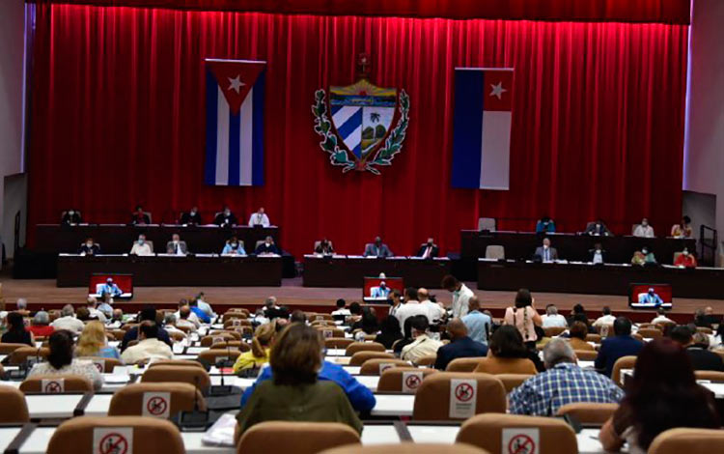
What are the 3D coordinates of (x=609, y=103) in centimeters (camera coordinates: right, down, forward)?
(548, -272, 2325)

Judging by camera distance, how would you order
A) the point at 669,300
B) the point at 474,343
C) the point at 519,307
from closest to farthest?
the point at 474,343 < the point at 519,307 < the point at 669,300

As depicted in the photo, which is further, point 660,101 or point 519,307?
point 660,101

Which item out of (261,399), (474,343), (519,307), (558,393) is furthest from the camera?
(519,307)

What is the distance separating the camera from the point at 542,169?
2339cm

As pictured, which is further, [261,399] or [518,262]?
[518,262]

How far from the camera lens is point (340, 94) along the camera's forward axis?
22.8m

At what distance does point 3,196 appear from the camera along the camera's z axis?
20.5m

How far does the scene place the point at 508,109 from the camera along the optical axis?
22.6 m

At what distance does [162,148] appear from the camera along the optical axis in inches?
901

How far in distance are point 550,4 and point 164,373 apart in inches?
730

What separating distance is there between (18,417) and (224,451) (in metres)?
1.18

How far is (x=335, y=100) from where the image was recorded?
22.9 m

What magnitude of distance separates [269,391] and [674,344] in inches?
57.9

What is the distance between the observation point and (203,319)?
13.7 metres

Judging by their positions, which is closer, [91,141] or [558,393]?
[558,393]

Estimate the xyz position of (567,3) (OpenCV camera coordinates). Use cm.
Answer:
(443, -482, 2267)

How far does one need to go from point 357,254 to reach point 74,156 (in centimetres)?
647

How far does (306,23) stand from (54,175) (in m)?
6.32

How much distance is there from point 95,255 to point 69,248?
1.37 meters

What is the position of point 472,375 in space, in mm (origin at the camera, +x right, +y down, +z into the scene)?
(534, 716, 5074)

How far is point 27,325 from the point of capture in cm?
1198

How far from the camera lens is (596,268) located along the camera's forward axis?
19250mm
